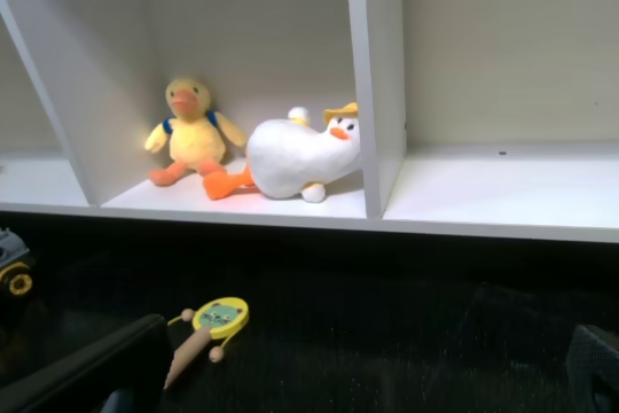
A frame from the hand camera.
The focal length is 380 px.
> If you tore the picture into two strips with a vertical tear separating the yellow duck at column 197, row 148 from the white goose plush, which strip would the white goose plush be on, the left or right strip?
right
> In the camera's view, shifting the gripper which way, right or left, would widen the sideways gap to the rattle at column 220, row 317?
right
> Measuring each object's horizontal distance from the right edge of the image, which is closer, the wooden handle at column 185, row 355 or the white goose plush?
the white goose plush
> If this image loads line by line from the top down, which of the wooden handle or the yellow duck appears on screen first?
the yellow duck
> If a flash went off at the camera, which object would its light reach last, the yellow duck or the wooden handle?
the yellow duck
> Viewing the camera frame correctly, on which side of the gripper is the wooden handle, left or right?
left
